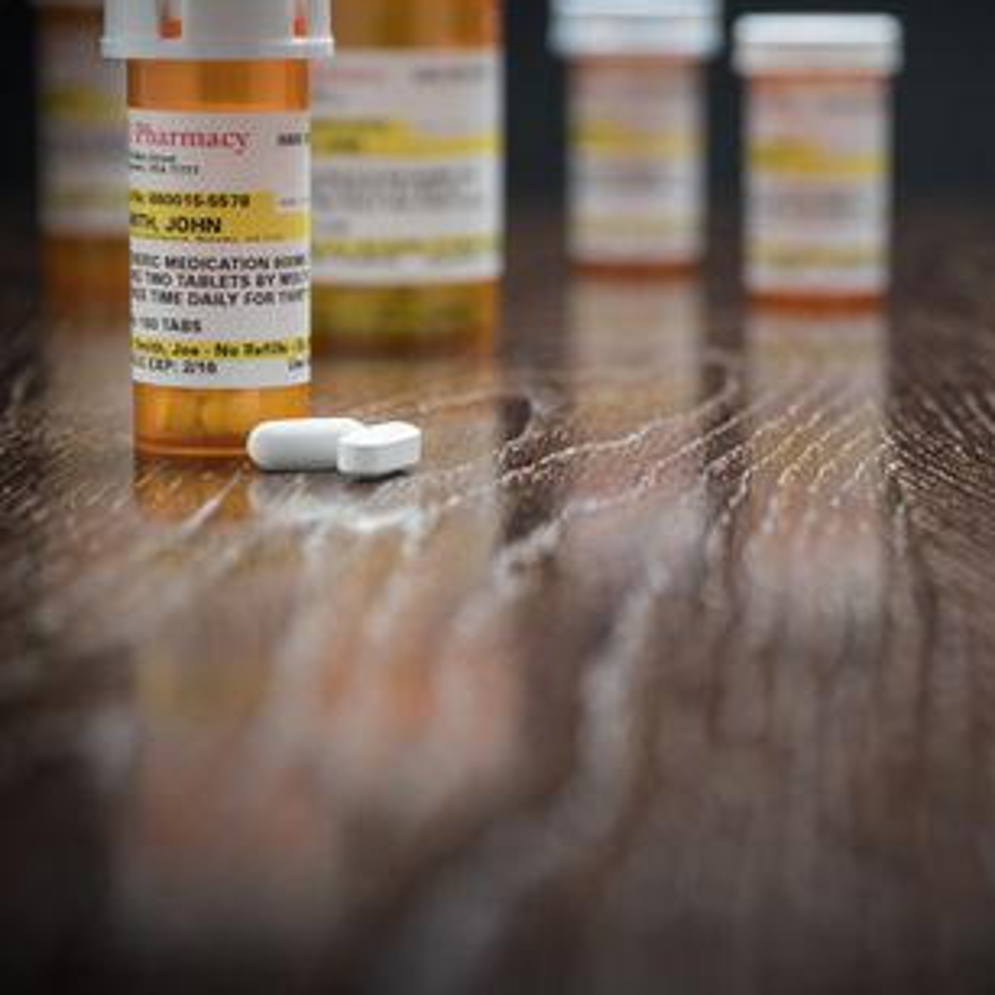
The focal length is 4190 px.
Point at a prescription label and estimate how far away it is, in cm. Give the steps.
Pixel: (218, 251)
Edge pixels: (218, 115), (222, 387)
Apparent size = √((222 - 218)² + (387 - 115)²) = 272 px
Real size ≈ 4.3 cm
Depth = focal length × real size / apparent size = 4190 × 4.3 / 272 = 66.2 cm
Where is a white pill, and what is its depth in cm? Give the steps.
Pixel: (299, 442)
Edge pixels: (251, 452), (361, 426)
Apparent size = √((361 - 251)² + (452 - 426)²) = 113 px
Real size ≈ 1.8 cm
Depth = focal length × real size / apparent size = 4190 × 1.8 / 113 = 66.7 cm
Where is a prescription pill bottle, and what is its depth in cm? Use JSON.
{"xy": [218, 202], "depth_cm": 65.8}
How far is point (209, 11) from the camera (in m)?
0.654
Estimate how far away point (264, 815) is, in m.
0.484
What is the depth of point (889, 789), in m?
0.494
